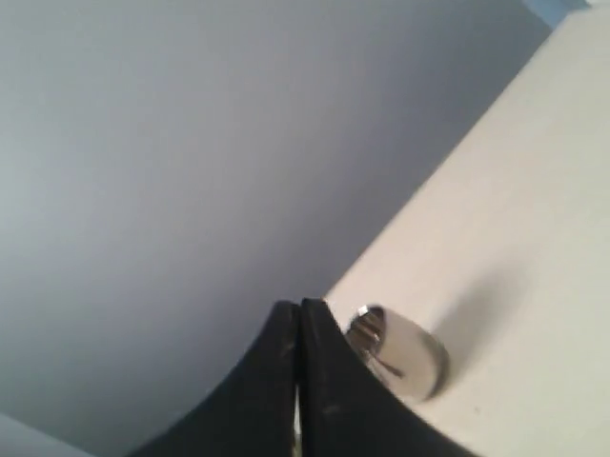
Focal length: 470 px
Checking the cup at (405,355) against the spot at (31,102), the farther from the camera turns out to be the spot at (31,102).
The distance of the spot at (406,376) from the cup at (405,355) is about 1.8 cm.
Comparing the spot at (112,287) with the spot at (388,370), the object at greater depth is the spot at (112,287).
The spot at (485,69) is more remote from the camera than the spot at (603,329) by 56.1 cm.
The range from the camera to the spot at (406,376) is 38.9 cm.
The z-distance from the camera to the spot at (408,333) is 39.6 cm.
In the real scene, the spot at (603,329) and the spot at (408,333) are separated by 14.0 cm, point to point.
